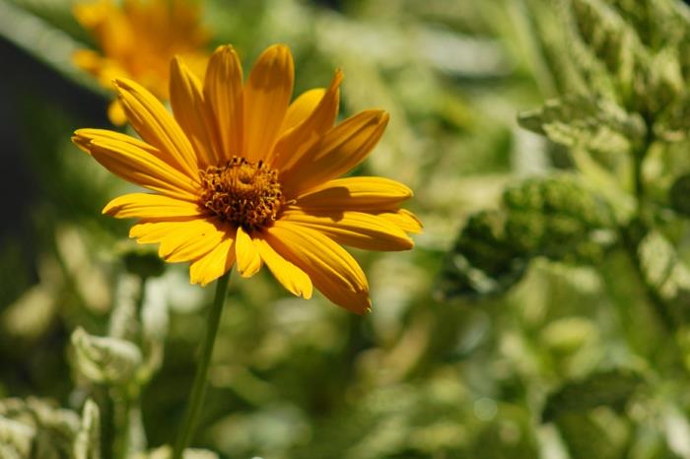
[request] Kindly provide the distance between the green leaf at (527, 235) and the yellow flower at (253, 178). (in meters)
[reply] 0.064 meters
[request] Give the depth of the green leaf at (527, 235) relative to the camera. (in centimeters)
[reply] 30.7 centimeters
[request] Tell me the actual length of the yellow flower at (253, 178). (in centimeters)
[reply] 6.9 centimeters
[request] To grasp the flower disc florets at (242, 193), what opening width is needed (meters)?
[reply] 0.017 meters
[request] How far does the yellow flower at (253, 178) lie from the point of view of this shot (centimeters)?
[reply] 28.2 centimeters
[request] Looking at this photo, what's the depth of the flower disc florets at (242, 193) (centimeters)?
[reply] 27.6 centimeters
